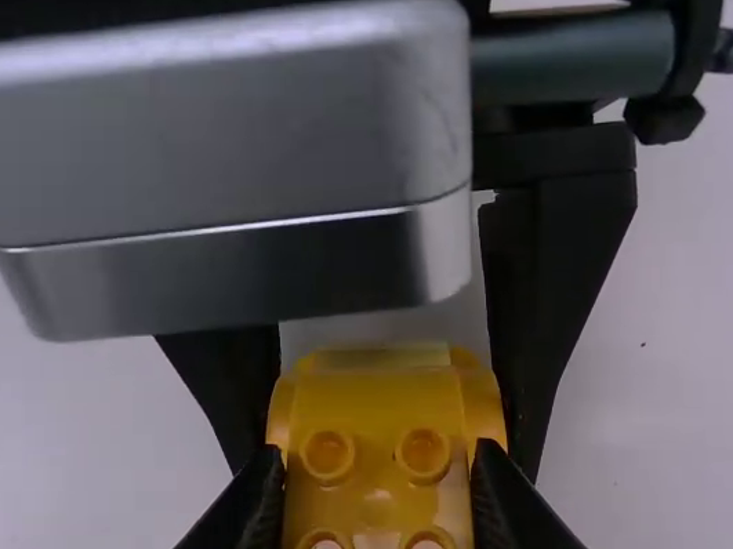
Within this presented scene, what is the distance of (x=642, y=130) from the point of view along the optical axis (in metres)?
0.09

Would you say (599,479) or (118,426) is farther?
(118,426)

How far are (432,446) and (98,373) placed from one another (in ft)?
0.41

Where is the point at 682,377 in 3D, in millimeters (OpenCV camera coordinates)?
(90, 29, 152)

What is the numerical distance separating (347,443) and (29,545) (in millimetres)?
111

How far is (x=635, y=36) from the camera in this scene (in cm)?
7.0

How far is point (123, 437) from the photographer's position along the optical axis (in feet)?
0.52

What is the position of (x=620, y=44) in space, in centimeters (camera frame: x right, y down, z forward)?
(3.3, -3.0, 7.0)

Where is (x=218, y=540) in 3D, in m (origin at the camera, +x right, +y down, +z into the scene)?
(-0.017, 0.031, 0.063)

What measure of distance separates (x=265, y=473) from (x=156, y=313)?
0.104ft

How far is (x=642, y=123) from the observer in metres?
0.08

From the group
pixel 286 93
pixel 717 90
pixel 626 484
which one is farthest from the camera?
pixel 717 90

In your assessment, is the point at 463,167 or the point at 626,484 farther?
the point at 626,484

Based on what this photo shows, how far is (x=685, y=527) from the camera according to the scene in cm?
13.1

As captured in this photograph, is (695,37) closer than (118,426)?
Yes

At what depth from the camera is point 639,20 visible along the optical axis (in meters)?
0.07

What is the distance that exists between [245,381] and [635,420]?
0.11 metres

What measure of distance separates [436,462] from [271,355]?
56 millimetres

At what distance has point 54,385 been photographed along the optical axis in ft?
0.56

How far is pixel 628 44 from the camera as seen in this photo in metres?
0.07

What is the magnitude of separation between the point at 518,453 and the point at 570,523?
0.03 meters

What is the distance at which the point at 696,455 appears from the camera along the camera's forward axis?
14.0 centimetres

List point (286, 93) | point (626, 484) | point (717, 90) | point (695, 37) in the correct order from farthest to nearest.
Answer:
1. point (717, 90)
2. point (626, 484)
3. point (695, 37)
4. point (286, 93)
